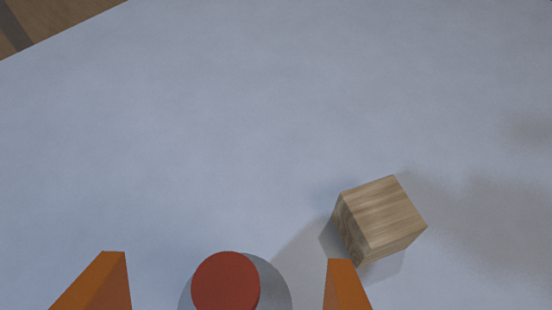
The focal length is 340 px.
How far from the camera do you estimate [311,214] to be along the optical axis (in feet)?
1.214

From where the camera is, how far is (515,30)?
1.859 feet

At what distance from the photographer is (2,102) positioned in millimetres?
450

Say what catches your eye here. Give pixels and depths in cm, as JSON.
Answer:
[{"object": "block", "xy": [376, 220], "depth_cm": 30.5}]

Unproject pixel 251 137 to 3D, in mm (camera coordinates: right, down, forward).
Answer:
(-31, -22, 427)

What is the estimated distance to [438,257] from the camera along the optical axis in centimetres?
34.7

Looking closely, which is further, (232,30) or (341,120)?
(232,30)

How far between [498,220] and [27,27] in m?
2.454

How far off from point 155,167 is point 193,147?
5.0 centimetres

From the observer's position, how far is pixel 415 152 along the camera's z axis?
1.379ft

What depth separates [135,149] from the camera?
1.354 ft

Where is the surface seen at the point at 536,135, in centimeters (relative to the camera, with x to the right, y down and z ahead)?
(33.7, -2.5, 44.1)

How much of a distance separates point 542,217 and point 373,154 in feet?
0.632

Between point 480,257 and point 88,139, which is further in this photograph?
point 88,139

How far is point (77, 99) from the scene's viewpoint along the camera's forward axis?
456mm

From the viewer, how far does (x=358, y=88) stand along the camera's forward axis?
0.481 meters

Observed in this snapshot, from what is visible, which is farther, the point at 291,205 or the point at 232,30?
the point at 232,30

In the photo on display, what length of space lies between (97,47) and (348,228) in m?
0.453
